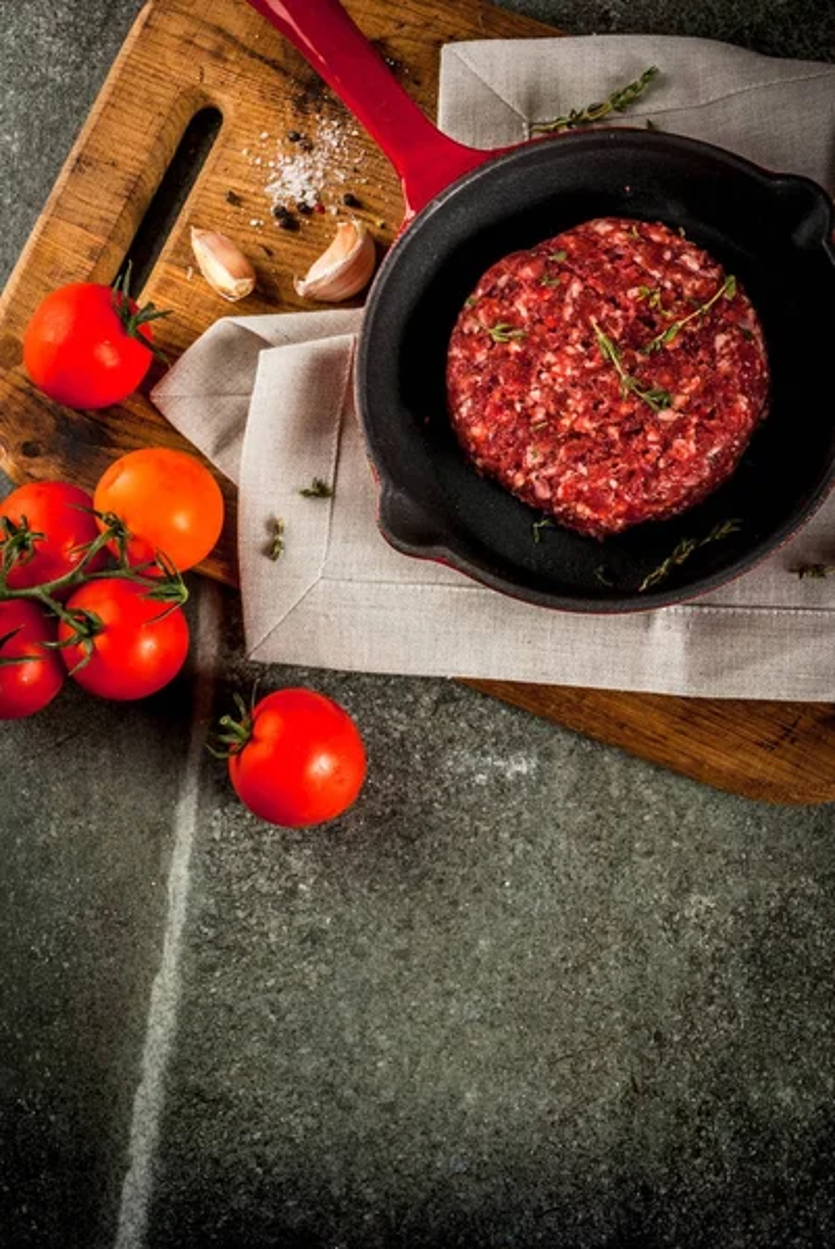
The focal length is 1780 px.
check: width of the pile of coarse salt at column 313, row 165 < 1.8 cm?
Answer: No.
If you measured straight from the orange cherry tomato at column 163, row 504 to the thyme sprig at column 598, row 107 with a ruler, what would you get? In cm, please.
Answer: 19.4 cm.
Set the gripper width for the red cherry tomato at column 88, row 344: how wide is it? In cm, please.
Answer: 4.1 cm.
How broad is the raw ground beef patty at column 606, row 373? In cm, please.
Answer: 9.9 cm.
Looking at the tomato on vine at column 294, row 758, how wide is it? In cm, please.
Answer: 4.5 cm.
